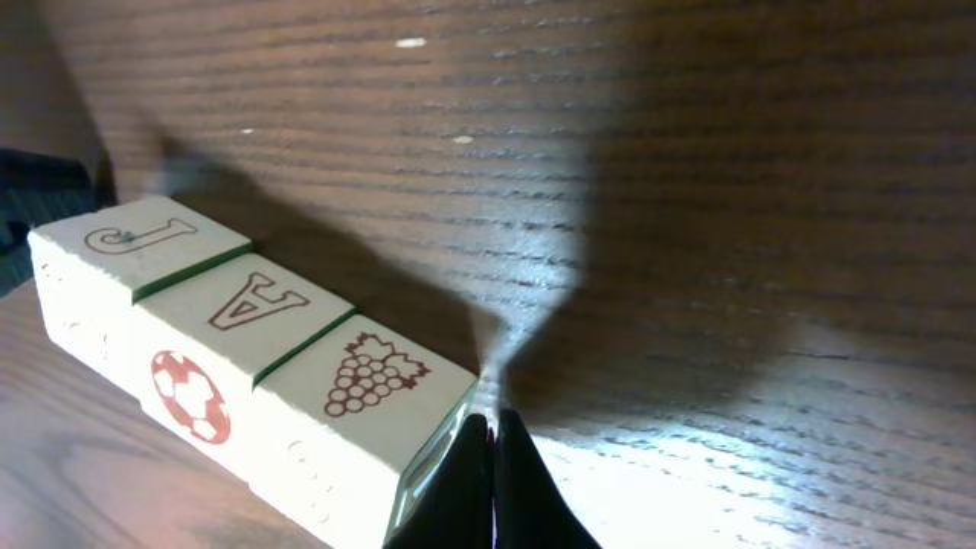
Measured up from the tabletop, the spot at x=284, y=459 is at 2.9 centimeters.
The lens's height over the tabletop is 7.6 centimeters.
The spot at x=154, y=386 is 3.0 centimeters above the tabletop.
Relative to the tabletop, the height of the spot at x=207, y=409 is 2.9 centimeters.
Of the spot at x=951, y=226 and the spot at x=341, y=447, the spot at x=951, y=226 is lower.
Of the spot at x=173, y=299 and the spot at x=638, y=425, the spot at x=638, y=425 is lower.
